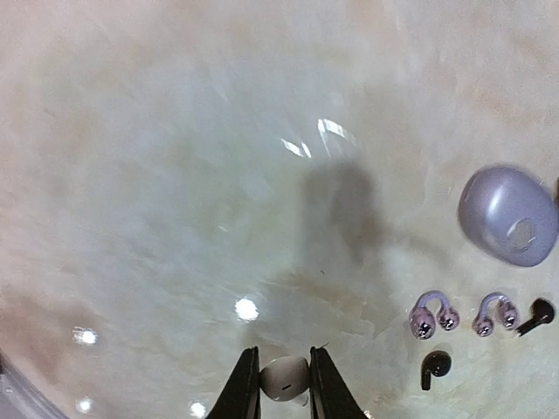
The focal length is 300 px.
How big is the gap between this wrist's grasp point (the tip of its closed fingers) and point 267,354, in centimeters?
9.3

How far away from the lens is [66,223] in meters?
0.194

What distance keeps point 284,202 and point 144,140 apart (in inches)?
3.81

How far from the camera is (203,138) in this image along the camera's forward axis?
0.539 ft

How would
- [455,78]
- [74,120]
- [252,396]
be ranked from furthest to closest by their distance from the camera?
[74,120] > [455,78] > [252,396]

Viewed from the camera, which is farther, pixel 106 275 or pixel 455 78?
pixel 106 275

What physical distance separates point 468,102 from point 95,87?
0.793 feet

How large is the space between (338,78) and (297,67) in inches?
0.91

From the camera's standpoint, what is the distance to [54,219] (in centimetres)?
19.6

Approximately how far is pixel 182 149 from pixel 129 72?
0.071 m

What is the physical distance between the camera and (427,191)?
146mm

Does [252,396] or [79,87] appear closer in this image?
[252,396]

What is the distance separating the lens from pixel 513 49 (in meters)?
0.124

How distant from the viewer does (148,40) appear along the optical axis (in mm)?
163

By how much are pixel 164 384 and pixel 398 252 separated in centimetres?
20.0

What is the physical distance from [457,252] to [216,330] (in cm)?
15.5

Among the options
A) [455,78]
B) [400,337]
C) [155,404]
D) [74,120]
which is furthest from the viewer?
[155,404]

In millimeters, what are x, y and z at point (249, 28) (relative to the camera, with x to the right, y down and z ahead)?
(-18, -104, 151)

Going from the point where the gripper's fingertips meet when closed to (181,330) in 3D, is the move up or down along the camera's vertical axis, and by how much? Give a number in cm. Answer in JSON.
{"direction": "down", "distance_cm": 3.1}

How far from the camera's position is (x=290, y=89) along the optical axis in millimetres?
152

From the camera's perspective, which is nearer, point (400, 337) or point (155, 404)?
point (400, 337)

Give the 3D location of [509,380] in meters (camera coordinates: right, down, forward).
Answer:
(0.169, 0.127, 0.148)

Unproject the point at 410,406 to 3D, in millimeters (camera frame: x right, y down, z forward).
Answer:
(92, 139, 164)

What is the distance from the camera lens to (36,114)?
18.9 centimetres

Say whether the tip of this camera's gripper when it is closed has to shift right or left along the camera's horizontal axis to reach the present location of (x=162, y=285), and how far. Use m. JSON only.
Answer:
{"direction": "left", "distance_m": 0.080}

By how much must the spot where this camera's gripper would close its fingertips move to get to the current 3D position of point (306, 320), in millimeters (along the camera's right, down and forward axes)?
(14, 14, 75)

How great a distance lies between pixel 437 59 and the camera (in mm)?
135
